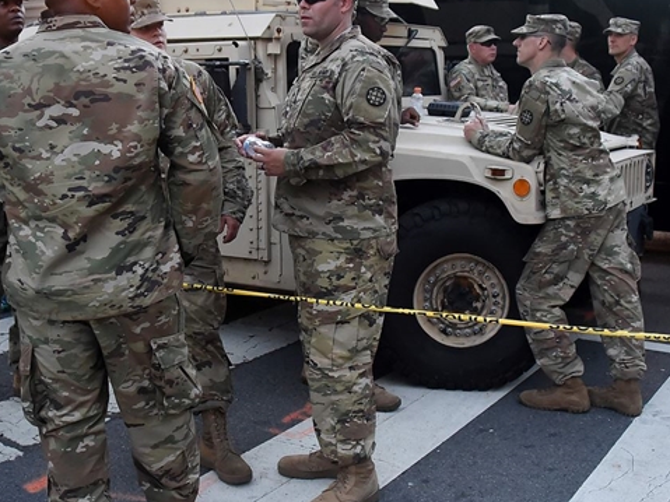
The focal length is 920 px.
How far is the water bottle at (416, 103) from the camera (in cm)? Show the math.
Opposite edges: (416, 86), (419, 116)
True size ≈ 18.5 cm
Size in the image = √((419 − 416)² + (116 − 86)²) = 30 px
Distance from the camera = focal length × true size / size in the image = 920 × 18.5 / 30 = 567.3 cm
